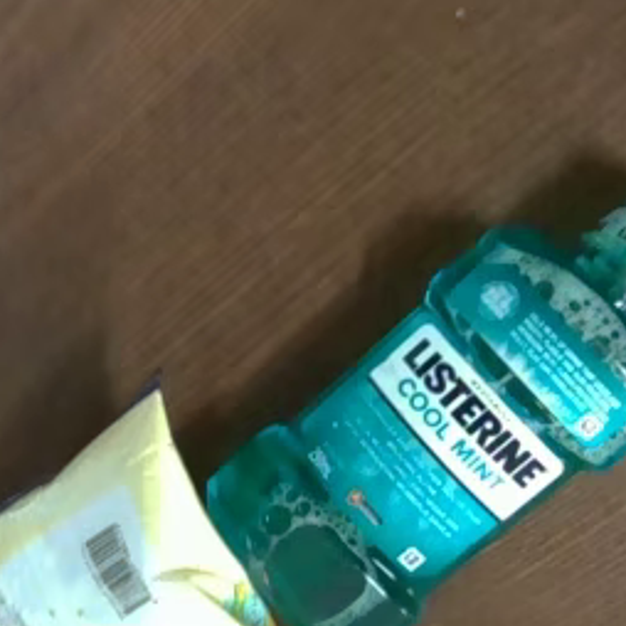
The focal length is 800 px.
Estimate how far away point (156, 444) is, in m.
0.24
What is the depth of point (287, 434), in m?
0.26
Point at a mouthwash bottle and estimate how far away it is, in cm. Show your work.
Location: (506, 395)
Edge pixels: (419, 307), (565, 477)
Size in pixels = sqrt((565 - 419)^2 + (477 - 307)^2) = 224 px
Real size: about 6.5 cm
Distance = focal length * real size / size in pixels = 800 * 6.5 / 224 = 23.2 cm
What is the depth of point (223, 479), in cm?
26.0
